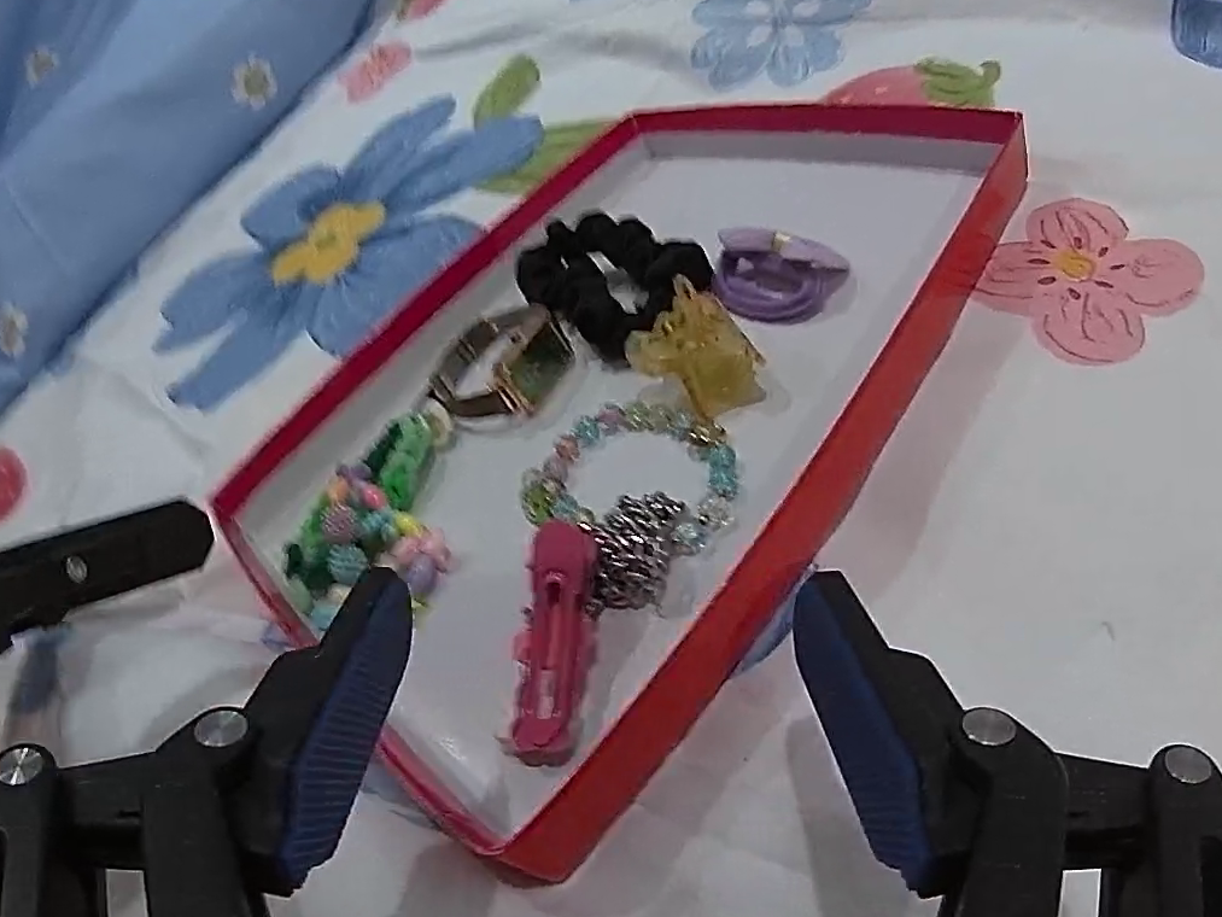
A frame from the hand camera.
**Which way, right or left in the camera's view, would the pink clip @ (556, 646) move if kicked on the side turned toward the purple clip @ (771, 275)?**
left

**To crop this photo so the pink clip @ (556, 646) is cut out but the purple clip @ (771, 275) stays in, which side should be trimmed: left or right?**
left

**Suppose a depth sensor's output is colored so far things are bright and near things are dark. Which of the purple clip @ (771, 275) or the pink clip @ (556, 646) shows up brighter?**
the purple clip

